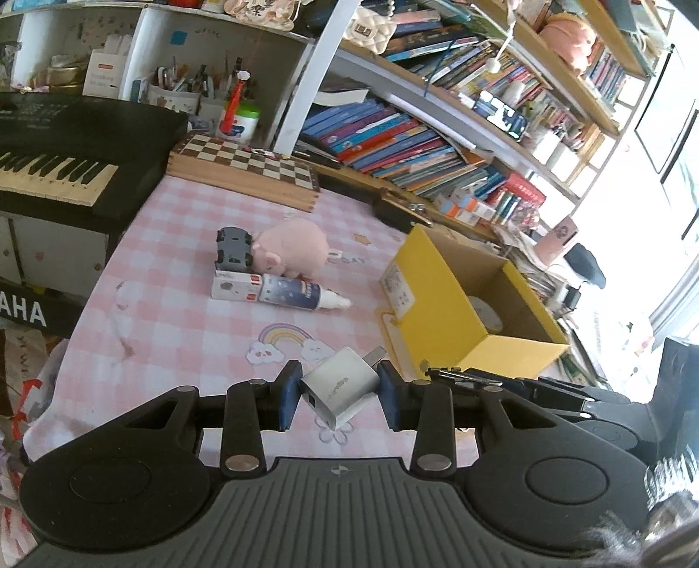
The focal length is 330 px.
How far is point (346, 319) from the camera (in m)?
0.43
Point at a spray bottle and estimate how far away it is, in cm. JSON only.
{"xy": [302, 295], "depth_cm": 38.5}
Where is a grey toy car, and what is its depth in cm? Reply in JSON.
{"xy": [234, 251], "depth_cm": 37.1}
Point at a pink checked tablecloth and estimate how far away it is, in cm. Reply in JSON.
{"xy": [175, 315], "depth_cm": 31.6}
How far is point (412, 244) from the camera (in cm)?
47.0
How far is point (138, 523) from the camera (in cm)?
3.7
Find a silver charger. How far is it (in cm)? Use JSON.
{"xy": [340, 389], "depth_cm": 13.1}
